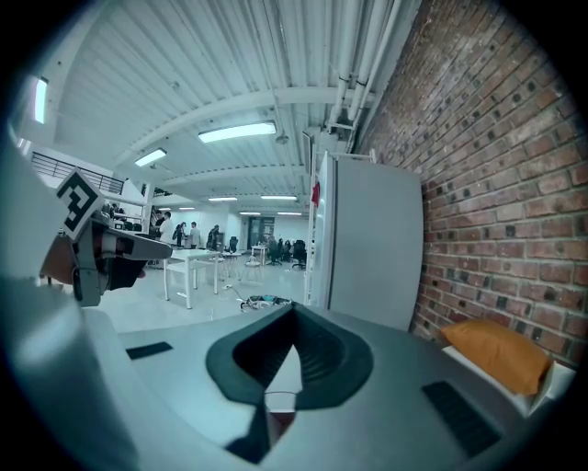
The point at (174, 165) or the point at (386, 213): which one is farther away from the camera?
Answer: the point at (174, 165)
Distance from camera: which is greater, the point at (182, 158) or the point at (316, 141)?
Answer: the point at (182, 158)
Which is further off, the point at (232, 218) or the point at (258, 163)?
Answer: the point at (232, 218)
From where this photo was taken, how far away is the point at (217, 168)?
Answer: about 3.28 m
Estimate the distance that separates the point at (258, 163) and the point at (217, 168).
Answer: about 1.24 m
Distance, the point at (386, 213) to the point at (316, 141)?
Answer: about 1.90 m
